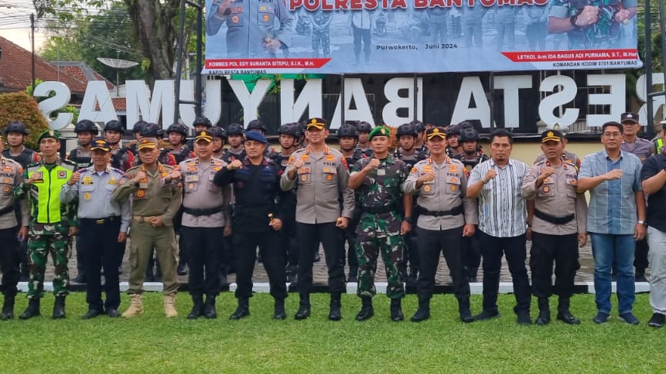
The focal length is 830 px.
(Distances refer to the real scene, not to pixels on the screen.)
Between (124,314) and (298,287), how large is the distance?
5.34ft

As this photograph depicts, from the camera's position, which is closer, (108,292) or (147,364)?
(147,364)

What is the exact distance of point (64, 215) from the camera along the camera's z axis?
768 centimetres

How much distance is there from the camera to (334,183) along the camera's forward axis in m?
7.51

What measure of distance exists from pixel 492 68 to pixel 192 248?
7.05 metres

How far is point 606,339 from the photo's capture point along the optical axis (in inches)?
255

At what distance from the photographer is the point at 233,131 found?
7969 mm

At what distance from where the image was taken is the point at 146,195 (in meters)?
7.82

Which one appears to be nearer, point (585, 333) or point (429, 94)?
point (585, 333)

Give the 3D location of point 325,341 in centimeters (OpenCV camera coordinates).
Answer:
(-6, 122, 667)

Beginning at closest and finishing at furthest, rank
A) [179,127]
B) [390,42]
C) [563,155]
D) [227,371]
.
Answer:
[227,371] < [563,155] < [179,127] < [390,42]

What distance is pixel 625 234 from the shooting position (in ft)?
22.9

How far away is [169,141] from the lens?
10.2 metres

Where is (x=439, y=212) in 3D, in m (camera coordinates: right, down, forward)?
(0.93, 0.22, 7.24)

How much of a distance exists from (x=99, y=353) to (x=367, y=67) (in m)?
8.03

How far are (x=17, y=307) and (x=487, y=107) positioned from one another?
8157mm

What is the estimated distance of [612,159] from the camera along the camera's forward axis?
7108 mm

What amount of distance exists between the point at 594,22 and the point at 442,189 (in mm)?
6829

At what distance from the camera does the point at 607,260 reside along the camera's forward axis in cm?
709

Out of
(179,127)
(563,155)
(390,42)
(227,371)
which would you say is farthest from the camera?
(390,42)

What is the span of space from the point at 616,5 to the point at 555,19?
0.94 metres

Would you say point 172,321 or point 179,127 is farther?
point 179,127

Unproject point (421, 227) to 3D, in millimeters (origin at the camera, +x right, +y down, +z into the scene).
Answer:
(783, 354, 7307)
